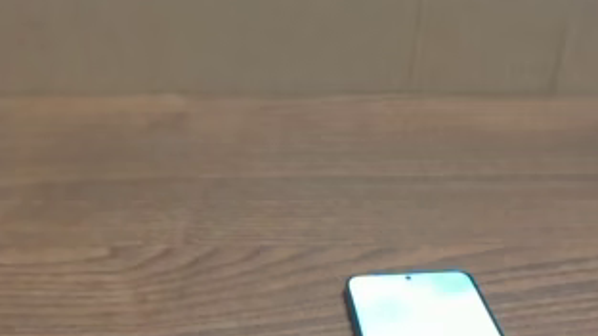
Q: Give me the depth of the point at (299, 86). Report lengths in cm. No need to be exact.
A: 62 cm from the camera.
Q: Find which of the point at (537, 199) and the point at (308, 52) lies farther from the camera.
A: The point at (308, 52) is further away.
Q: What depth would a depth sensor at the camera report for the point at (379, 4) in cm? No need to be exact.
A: I'd say 59 cm.
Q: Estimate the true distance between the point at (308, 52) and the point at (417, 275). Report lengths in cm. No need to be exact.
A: About 30 cm.
